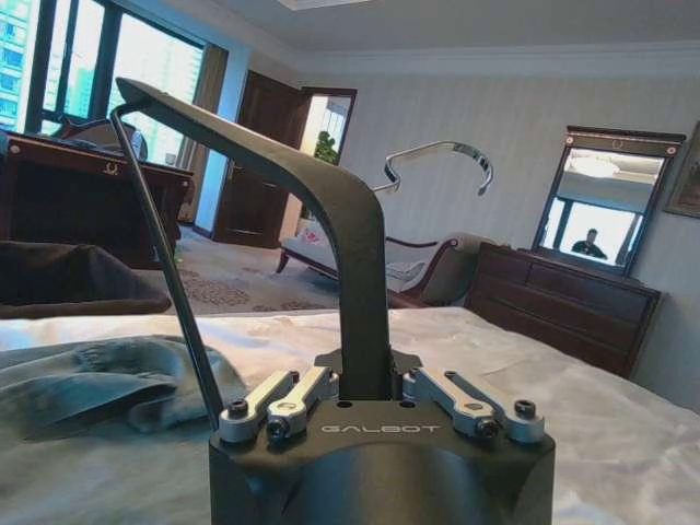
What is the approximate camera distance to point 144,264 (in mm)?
3377

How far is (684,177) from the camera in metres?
2.785

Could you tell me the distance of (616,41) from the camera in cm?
300.6

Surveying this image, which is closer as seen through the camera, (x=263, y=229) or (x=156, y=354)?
(x=156, y=354)

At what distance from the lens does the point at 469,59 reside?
3833 millimetres

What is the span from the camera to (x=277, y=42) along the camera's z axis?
16.244 feet

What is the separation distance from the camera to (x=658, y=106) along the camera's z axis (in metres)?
2.897

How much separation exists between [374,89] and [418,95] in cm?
58.2

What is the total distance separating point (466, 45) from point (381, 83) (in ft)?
3.323

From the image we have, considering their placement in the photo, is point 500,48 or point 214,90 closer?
point 500,48

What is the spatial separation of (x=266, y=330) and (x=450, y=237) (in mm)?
2402

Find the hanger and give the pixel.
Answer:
[356,219]

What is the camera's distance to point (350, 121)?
4.746 m

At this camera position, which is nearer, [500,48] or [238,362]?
[238,362]

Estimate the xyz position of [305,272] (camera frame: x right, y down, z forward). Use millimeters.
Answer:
(-421, 82, 4664)

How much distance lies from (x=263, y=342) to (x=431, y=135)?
3.613 m

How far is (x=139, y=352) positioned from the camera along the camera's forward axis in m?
0.605

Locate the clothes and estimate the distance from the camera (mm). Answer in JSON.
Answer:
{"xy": [100, 377], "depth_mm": 520}

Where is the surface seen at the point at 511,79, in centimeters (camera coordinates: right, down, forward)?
(140.4, -156.7, 357.5)
